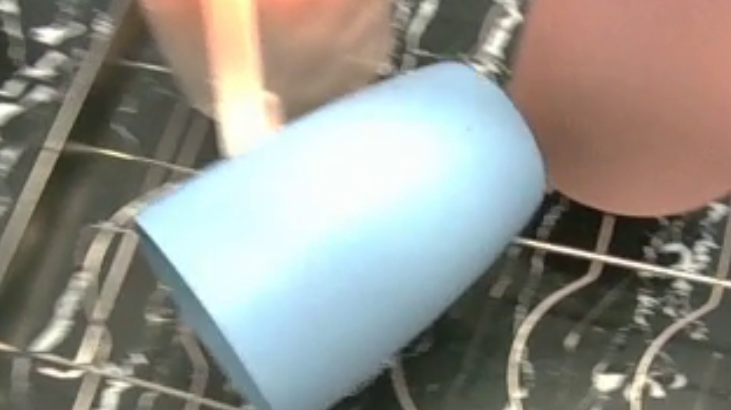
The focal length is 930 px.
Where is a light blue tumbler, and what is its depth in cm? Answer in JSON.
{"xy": [312, 251], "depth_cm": 23.2}
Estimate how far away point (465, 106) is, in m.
0.258
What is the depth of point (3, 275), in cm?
34.1
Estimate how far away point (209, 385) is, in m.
0.358
